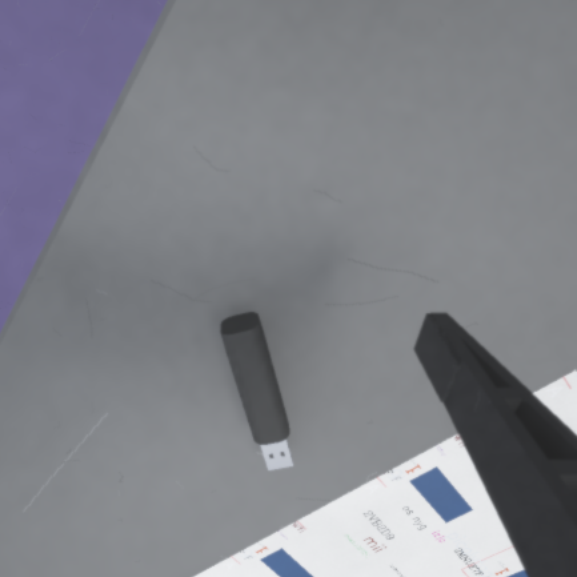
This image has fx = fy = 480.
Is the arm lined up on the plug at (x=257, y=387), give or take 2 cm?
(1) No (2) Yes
1
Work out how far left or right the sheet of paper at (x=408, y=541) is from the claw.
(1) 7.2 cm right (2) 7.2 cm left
1
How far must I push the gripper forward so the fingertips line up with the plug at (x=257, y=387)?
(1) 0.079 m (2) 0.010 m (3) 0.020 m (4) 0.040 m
3
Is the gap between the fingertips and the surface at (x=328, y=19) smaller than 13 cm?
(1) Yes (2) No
1
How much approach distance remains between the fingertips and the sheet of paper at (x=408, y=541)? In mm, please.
11 mm
